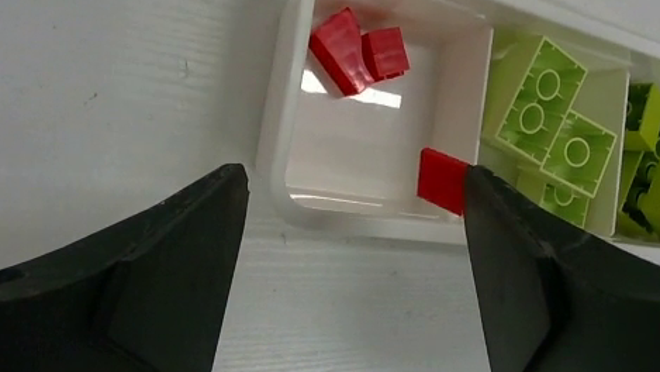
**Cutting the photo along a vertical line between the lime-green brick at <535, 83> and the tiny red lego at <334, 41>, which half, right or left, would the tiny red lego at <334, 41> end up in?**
Left

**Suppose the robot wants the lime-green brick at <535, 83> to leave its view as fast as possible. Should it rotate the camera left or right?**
Left

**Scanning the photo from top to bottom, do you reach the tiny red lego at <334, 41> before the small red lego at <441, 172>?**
Yes

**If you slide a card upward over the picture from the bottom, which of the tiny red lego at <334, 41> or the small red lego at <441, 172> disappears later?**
The tiny red lego

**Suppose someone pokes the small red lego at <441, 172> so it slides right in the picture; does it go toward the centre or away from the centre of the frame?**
Away from the centre

